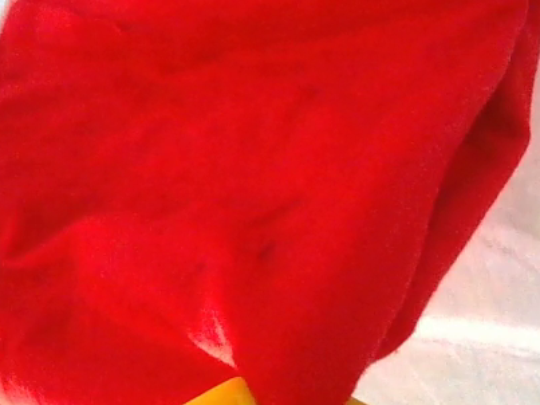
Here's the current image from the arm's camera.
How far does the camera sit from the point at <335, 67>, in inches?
Approx. 7.7 in
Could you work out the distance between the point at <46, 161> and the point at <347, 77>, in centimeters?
Approx. 14.0 cm
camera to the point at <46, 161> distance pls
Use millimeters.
Approx. 238 mm
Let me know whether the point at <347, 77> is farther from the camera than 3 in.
Yes
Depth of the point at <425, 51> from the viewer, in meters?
Approx. 0.176 m
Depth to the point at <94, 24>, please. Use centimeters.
Approx. 24.4 cm
